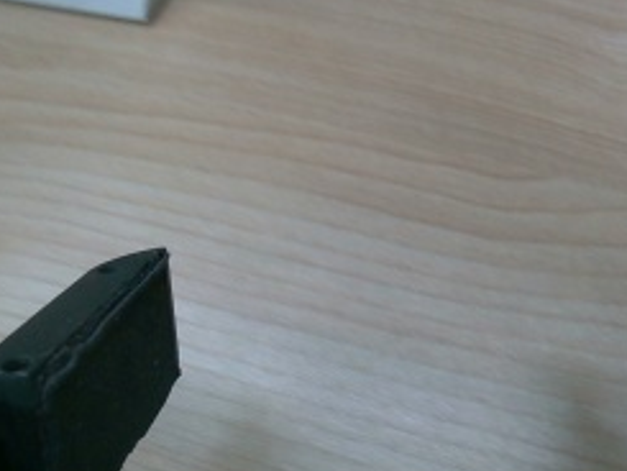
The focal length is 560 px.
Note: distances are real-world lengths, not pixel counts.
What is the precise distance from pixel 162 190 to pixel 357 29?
0.079m

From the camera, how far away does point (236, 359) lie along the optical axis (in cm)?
12.7

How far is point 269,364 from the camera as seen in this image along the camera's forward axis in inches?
4.92

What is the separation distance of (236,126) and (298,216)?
0.036m

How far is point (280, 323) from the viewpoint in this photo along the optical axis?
5.10 inches

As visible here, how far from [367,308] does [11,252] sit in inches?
3.67

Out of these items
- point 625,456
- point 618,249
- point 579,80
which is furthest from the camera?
point 579,80

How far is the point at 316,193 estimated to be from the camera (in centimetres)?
14.6

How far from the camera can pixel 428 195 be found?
0.464 feet

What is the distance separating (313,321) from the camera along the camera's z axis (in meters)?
0.129

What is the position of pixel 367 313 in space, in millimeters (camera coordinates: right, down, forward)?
(13, 18, 128)

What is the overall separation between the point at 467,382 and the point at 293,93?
9.6 cm

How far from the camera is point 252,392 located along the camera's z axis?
0.122 m

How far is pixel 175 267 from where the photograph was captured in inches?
5.53

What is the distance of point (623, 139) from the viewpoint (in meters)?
0.142

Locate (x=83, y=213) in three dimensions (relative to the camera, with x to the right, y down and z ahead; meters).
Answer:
(-0.061, -0.006, 0.153)

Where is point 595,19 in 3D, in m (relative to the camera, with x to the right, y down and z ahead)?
(0.088, -0.068, 0.166)

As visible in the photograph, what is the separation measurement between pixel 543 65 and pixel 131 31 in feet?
0.432

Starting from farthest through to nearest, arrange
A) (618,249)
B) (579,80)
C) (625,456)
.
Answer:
1. (579,80)
2. (618,249)
3. (625,456)

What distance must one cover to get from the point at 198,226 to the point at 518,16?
0.386 feet

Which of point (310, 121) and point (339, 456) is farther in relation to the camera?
point (310, 121)

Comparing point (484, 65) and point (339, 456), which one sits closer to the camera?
point (339, 456)

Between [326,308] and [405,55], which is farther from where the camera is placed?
[405,55]
